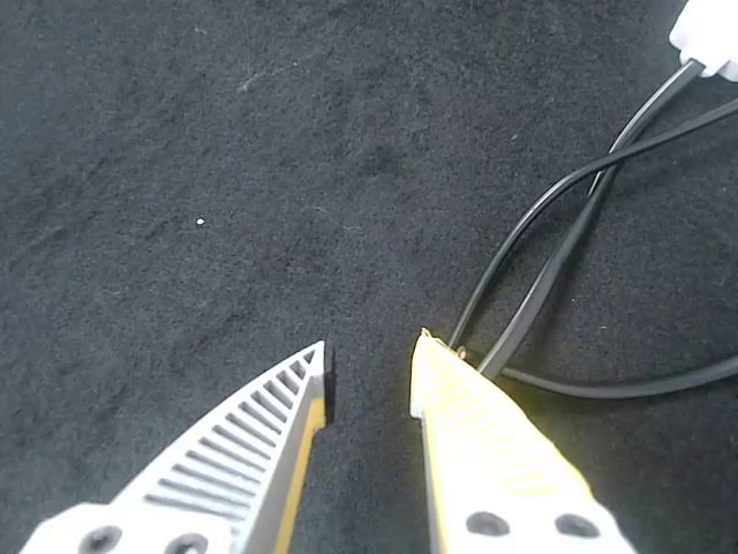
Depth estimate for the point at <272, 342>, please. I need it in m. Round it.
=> about 0.16 meters
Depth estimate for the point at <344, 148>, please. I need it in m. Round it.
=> about 0.17 meters
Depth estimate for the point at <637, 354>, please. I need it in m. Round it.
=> about 0.15 meters
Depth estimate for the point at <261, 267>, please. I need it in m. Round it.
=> about 0.16 meters
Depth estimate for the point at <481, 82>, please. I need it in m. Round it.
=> about 0.17 meters
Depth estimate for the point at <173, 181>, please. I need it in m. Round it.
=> about 0.17 meters
